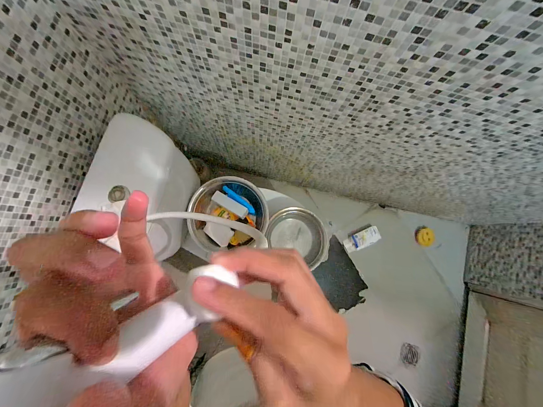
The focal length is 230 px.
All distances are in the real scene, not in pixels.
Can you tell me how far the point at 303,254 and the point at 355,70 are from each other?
621 mm

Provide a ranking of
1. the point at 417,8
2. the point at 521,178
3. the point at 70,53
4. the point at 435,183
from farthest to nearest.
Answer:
the point at 435,183, the point at 521,178, the point at 70,53, the point at 417,8

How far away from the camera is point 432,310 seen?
1304 millimetres

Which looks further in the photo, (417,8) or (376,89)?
(376,89)

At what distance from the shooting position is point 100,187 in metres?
0.553

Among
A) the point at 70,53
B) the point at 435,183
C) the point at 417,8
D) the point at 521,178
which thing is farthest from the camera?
the point at 435,183

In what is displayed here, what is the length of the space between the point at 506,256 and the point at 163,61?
1.621 m

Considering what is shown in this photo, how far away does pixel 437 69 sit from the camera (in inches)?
15.52

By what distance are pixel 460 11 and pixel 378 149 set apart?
1.443ft

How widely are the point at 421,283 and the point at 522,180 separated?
853mm

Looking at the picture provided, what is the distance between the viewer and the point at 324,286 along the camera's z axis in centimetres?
134.8

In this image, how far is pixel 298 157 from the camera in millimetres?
950

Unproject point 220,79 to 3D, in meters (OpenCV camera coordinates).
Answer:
(-0.121, -0.296, 0.556)

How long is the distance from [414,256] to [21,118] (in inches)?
66.33

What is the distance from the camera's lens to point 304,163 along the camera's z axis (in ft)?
3.278

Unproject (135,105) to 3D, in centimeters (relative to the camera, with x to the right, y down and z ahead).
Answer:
(-44.9, -32.6, 77.1)

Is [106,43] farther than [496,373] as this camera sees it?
No

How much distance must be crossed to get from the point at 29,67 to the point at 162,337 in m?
0.600

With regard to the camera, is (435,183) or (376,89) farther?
(435,183)

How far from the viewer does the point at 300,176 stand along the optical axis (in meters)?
1.169

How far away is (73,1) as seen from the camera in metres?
0.431

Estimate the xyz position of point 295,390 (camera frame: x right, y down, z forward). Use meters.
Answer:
(0.013, 0.105, 0.130)

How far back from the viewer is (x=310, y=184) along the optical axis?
1261 mm
